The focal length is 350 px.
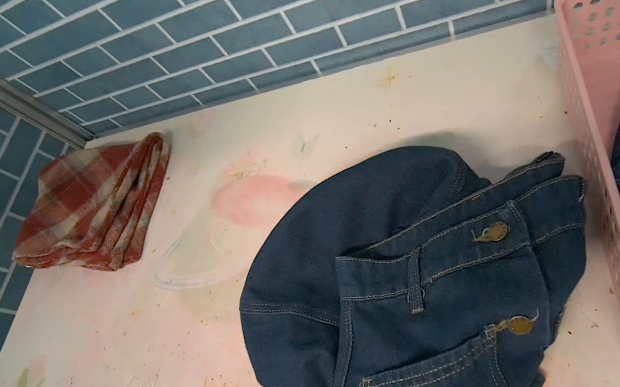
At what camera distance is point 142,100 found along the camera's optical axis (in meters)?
0.759

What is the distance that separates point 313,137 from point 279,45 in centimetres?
15.7

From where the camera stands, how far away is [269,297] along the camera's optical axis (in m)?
0.380

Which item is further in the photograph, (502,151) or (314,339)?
(502,151)

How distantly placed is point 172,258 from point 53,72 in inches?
15.97

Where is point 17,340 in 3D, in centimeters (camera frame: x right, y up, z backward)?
(-46.0, -22.7, -65.7)

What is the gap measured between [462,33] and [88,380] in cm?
68.8

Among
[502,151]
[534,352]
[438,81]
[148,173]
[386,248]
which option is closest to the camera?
[534,352]

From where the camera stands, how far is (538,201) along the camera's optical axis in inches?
9.63

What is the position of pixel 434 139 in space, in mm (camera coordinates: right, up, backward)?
(154, 61, -415)

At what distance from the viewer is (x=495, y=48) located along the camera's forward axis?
1.401 feet

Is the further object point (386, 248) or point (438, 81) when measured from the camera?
point (438, 81)

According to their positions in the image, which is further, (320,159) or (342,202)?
(320,159)

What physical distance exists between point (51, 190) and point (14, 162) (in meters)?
0.162

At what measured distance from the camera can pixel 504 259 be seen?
24.2cm

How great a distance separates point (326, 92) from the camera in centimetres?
54.7

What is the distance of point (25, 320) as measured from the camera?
0.670 metres

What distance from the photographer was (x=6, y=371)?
636 mm

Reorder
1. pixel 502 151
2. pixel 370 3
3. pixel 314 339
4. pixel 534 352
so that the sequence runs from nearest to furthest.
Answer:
pixel 534 352
pixel 314 339
pixel 502 151
pixel 370 3

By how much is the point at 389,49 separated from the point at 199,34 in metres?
0.286

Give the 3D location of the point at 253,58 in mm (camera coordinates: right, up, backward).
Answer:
(-80, 198, -616)

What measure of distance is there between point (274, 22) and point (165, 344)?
438 mm

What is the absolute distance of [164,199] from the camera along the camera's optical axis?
2.059ft
